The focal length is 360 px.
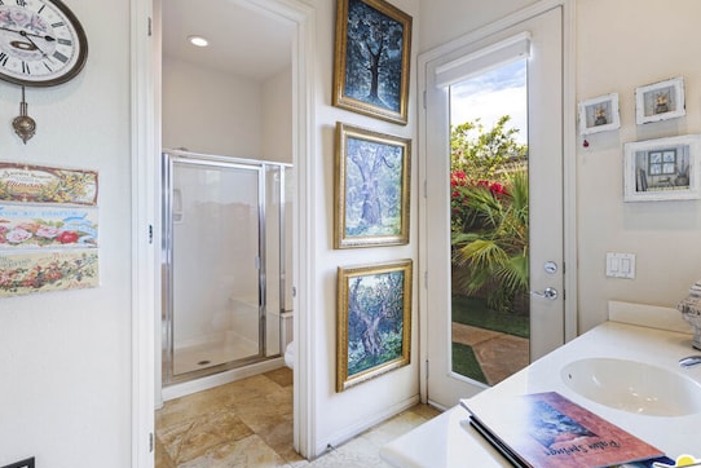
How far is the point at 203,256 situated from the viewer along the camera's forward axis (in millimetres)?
3590

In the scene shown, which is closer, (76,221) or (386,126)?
(76,221)

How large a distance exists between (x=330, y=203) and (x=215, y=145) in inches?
90.6

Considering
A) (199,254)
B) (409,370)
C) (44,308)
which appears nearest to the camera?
(44,308)

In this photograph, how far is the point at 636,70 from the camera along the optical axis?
5.10 ft

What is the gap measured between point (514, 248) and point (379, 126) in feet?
3.55

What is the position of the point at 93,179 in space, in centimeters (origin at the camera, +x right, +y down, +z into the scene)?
(-92, -20, 131)

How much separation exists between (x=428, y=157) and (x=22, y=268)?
2093mm

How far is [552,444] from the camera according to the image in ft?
2.36

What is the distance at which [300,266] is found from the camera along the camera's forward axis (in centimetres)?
197

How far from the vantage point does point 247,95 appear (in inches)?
156

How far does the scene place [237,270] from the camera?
3695mm

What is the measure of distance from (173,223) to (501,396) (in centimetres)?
310

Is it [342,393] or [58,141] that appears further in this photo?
[342,393]

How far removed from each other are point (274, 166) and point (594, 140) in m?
2.64

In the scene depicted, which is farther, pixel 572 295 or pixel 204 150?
pixel 204 150

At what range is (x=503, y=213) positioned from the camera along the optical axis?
204cm

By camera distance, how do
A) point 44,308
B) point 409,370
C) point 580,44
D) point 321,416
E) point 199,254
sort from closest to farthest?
point 44,308 < point 580,44 < point 321,416 < point 409,370 < point 199,254

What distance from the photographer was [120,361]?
140 centimetres

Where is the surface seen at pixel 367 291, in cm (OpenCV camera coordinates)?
(11, 34, 218)

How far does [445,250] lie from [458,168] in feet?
1.74

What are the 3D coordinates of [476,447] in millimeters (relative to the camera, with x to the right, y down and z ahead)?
(258, 436, 744)

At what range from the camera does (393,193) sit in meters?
2.31
